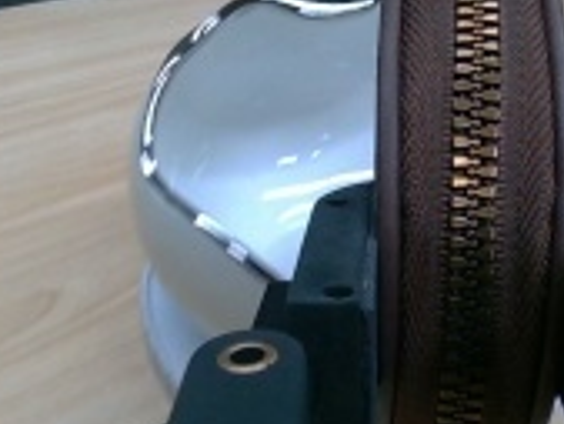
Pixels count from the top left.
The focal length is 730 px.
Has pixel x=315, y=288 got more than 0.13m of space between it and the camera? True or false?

false

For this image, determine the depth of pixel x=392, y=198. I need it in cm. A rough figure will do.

About 9cm from the camera.

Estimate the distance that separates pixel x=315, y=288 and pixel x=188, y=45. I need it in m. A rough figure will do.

Close to 0.15m.

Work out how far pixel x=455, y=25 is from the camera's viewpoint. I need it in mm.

Around 87mm.

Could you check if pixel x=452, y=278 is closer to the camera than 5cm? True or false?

false

